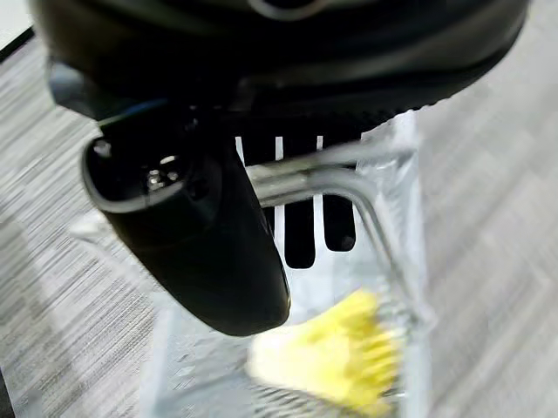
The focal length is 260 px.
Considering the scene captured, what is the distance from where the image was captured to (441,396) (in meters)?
0.489

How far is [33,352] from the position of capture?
27.28 inches

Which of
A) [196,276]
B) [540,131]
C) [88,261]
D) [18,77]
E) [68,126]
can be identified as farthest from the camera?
[18,77]

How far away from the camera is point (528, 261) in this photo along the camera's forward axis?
0.544m

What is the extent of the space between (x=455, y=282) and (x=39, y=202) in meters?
1.270

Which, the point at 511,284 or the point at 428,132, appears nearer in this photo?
the point at 511,284

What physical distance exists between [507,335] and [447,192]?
32.0 centimetres

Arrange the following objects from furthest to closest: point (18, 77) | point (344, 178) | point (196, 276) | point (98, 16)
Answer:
point (18, 77), point (344, 178), point (196, 276), point (98, 16)

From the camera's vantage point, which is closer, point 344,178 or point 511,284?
point 344,178

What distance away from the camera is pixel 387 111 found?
6.2 cm

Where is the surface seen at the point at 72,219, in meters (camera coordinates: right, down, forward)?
(-0.666, 0.009, 0.846)

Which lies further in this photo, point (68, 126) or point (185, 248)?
point (68, 126)

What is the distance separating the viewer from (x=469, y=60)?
2.15 inches

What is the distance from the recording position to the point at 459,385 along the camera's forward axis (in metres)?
0.491

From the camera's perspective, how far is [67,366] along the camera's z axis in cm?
66.1

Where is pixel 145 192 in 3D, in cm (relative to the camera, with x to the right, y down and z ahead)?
(-2.8, -0.5, 5.6)

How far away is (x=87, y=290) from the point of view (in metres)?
0.734

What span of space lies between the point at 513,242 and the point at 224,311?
0.713 metres

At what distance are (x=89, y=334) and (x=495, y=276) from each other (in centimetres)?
97.7

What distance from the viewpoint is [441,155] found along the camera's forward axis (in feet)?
2.210

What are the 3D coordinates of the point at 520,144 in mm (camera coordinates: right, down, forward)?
(597, -178, 641)

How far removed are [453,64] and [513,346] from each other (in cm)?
66.6

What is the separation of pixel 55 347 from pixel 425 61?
0.966 metres
